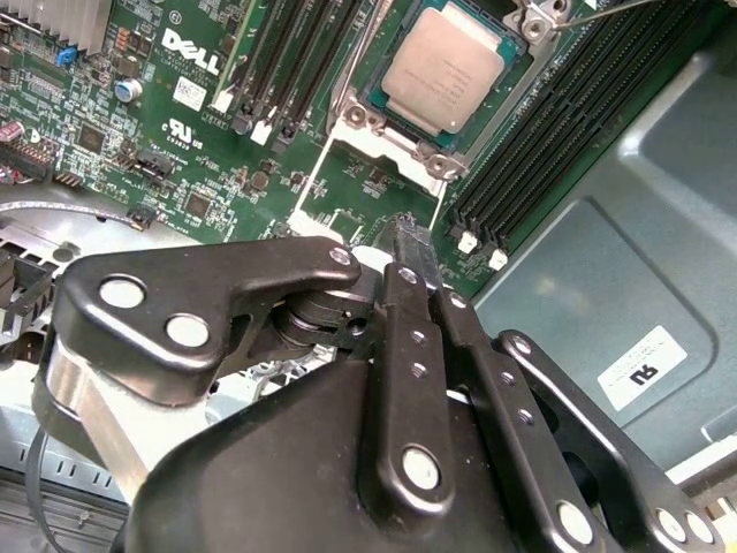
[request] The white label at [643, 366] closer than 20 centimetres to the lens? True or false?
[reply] true
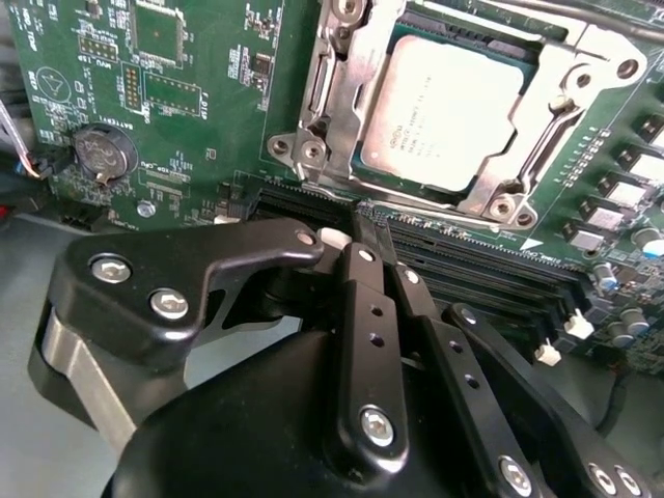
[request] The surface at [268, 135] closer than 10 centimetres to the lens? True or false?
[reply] false
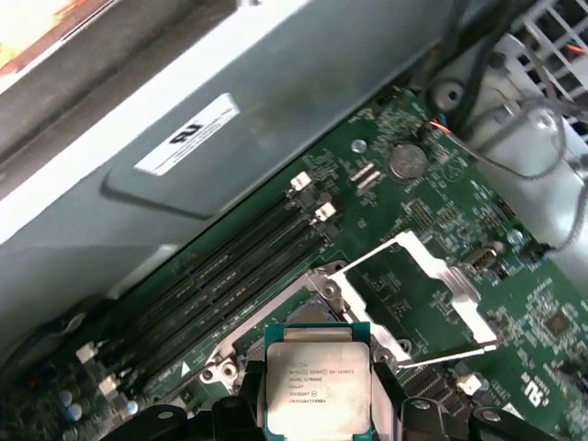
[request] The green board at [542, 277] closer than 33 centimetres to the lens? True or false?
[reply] true
